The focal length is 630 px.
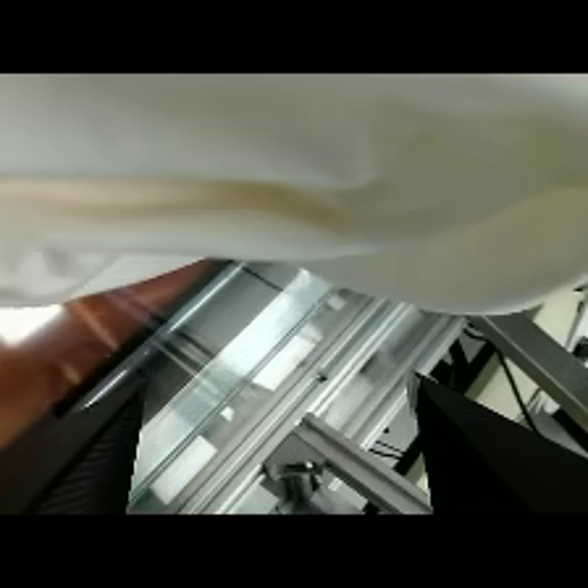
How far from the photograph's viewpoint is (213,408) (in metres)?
0.364

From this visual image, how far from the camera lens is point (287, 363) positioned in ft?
1.313

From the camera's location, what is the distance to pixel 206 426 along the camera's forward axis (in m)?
0.366

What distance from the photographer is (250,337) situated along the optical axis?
36.0 centimetres

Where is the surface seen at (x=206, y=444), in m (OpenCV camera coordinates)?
(-0.040, 0.084, 0.374)

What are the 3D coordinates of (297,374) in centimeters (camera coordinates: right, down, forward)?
(1.6, 4.6, 41.6)

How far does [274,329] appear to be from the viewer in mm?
373

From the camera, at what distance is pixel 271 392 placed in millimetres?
401

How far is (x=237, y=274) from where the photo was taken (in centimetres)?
33.3

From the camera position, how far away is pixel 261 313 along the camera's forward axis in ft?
1.174

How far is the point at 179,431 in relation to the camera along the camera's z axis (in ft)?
1.147

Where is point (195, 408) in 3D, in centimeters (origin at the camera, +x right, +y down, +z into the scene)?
(-4.4, 5.8, 35.1)
